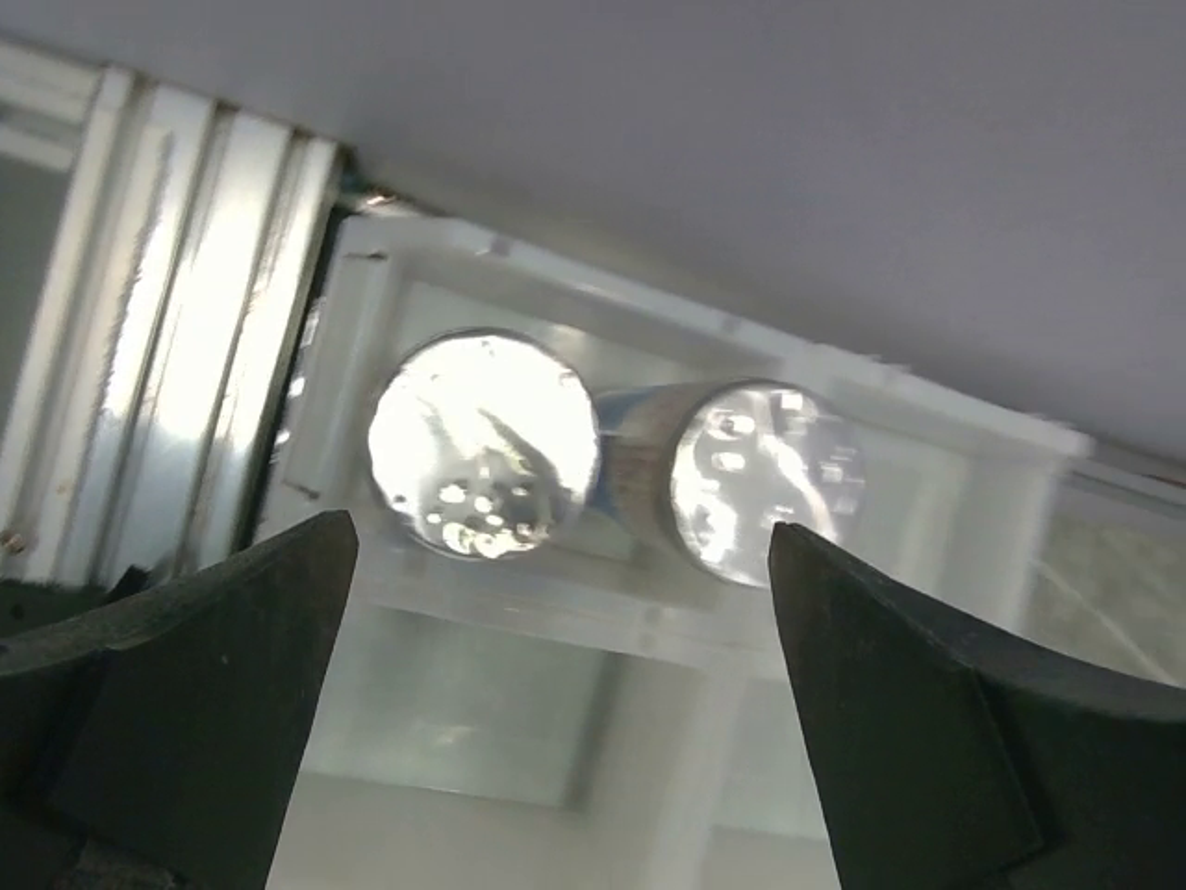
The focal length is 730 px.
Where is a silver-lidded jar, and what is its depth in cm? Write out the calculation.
Location: (484, 425)
Edge pixels: (483, 329), (483, 559)
Size in the image = 559 - 329 = 230 px
Actual size: about 5.7 cm
Distance from the camera = focal length * actual size / size in the image = 730 * 5.7 / 230 = 18.1 cm
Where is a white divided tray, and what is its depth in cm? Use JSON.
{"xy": [586, 686], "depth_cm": 34.3}
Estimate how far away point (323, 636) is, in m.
0.13
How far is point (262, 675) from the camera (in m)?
0.11
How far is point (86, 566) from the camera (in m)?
0.29
